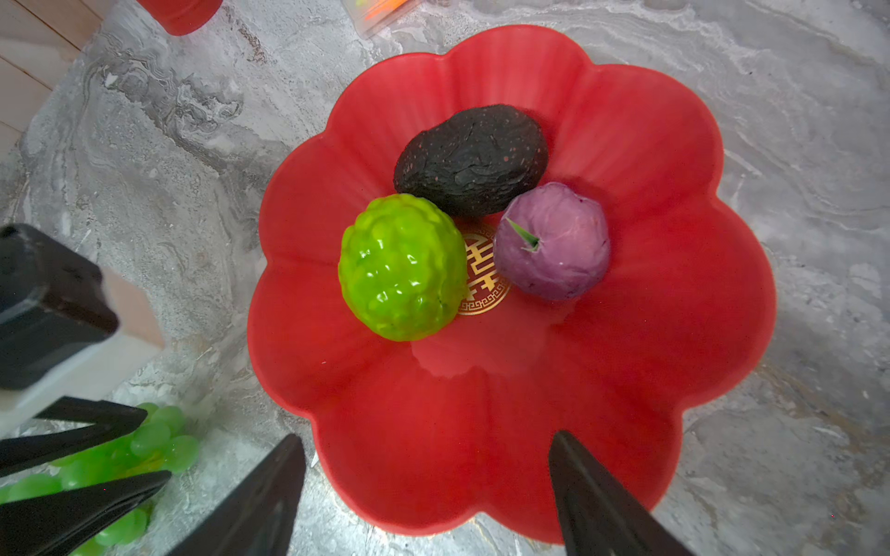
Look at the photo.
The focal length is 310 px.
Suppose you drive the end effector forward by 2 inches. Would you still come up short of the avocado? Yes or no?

Yes

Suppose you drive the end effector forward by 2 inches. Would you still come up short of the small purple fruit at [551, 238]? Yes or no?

Yes

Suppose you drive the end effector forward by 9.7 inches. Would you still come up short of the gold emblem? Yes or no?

No

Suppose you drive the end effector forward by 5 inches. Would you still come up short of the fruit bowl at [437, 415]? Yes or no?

No

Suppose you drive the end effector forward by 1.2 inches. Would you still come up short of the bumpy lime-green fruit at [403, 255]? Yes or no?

Yes

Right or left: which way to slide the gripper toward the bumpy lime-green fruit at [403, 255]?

Left

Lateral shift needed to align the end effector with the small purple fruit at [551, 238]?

Right by 2 inches

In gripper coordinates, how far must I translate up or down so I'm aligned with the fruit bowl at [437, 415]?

Down by 2 inches

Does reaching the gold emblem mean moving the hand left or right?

Right

